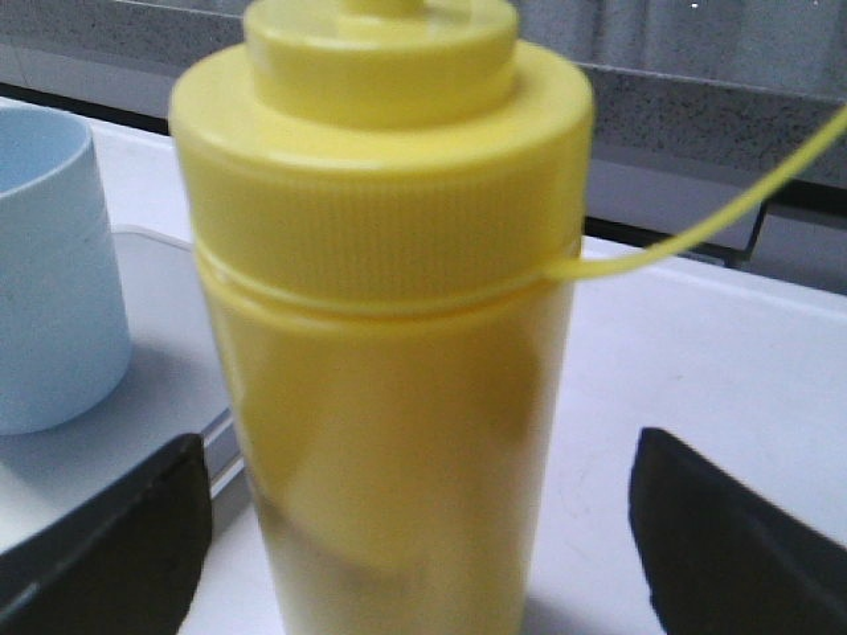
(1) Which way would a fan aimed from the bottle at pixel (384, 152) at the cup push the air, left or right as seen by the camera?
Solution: left
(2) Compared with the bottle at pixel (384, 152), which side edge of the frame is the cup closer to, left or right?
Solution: left
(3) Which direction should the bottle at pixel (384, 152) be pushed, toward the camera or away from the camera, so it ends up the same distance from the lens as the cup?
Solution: away from the camera
